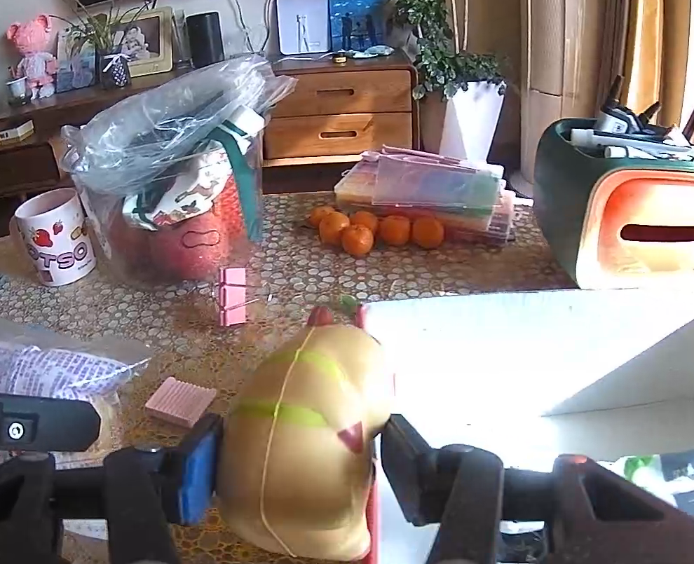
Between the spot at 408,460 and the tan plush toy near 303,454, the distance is 24 millimetres.
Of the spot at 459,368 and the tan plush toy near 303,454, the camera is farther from the spot at 459,368.
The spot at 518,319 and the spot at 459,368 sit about 50 millimetres from each other.
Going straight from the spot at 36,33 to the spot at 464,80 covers 1733 millimetres.
